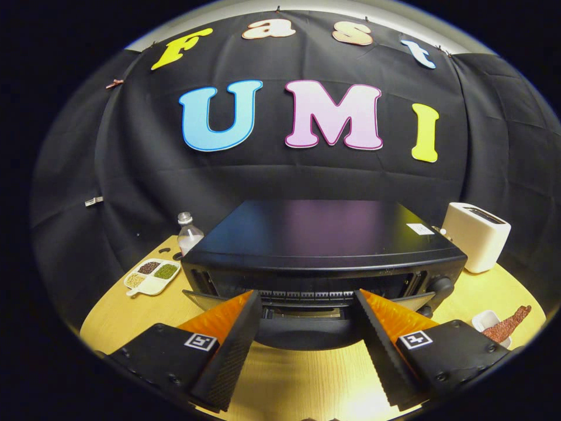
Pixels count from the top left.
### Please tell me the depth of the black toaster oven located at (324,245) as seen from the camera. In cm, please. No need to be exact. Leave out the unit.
19

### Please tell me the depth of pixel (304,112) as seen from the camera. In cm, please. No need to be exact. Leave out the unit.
60

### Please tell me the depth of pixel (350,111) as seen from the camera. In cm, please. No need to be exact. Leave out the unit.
59

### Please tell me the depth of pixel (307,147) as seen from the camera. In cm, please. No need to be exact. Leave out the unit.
64

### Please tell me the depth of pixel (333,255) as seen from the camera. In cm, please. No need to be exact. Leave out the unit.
17

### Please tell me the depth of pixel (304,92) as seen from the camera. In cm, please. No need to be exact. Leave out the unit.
57

